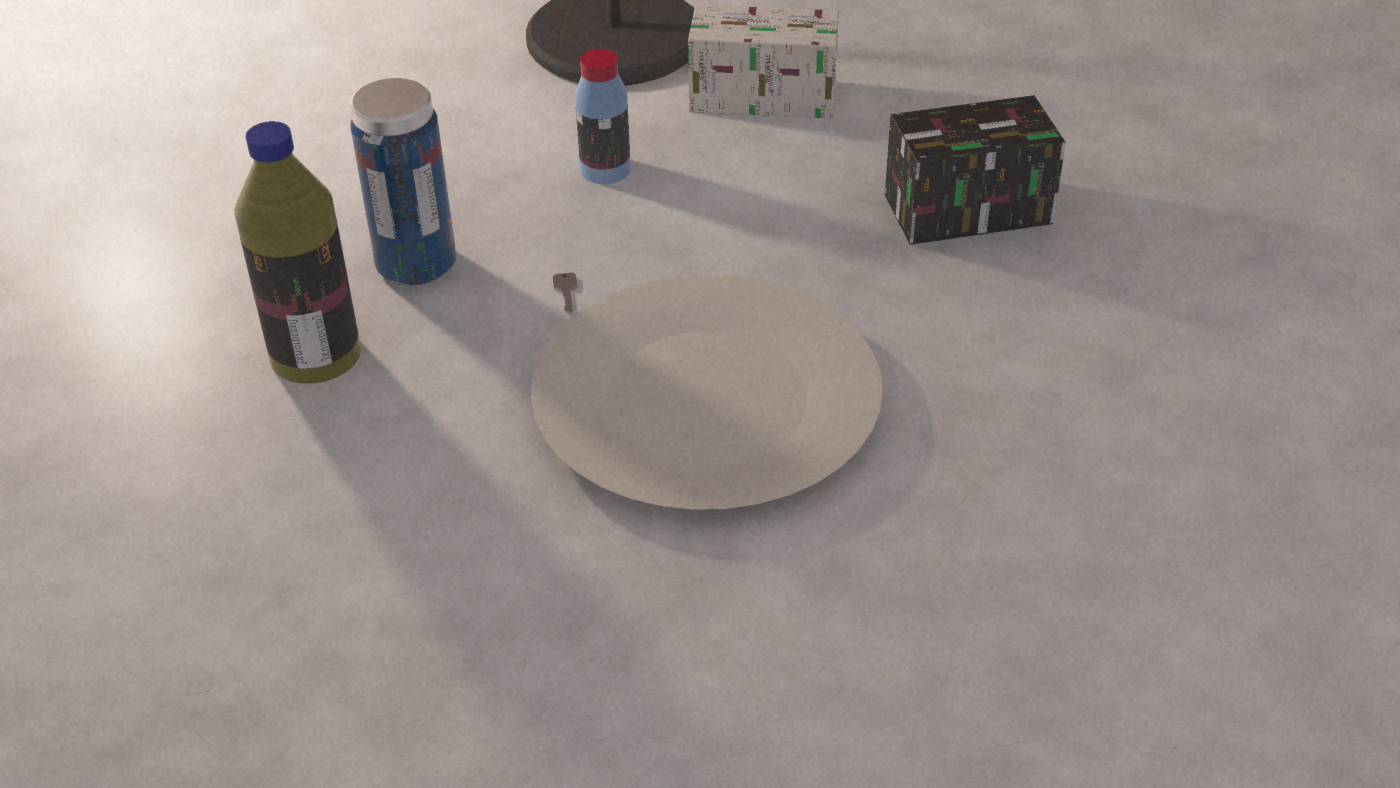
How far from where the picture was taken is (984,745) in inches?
39.70

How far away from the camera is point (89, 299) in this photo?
1330 mm

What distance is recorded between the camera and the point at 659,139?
4.866ft

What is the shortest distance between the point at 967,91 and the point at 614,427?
0.531 meters

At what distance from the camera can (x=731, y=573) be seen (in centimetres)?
111.1

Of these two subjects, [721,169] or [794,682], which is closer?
[794,682]

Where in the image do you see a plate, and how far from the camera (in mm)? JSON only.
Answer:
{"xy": [706, 391], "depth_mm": 1236}

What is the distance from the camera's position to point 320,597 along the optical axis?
110.0cm

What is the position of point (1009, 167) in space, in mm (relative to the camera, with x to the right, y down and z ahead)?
(241, -176, 1336)

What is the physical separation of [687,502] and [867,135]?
481mm

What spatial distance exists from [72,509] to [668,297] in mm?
451

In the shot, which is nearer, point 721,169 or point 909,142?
point 909,142

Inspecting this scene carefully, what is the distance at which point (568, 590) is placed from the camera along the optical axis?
43.39 inches

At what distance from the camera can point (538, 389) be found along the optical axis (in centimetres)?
122.2

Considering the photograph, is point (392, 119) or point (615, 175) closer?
point (392, 119)

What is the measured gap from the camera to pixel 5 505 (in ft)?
3.823

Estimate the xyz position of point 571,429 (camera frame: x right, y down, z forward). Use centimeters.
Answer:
(-9.0, 2.5, 119.5)

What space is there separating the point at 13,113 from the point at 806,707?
94.6cm
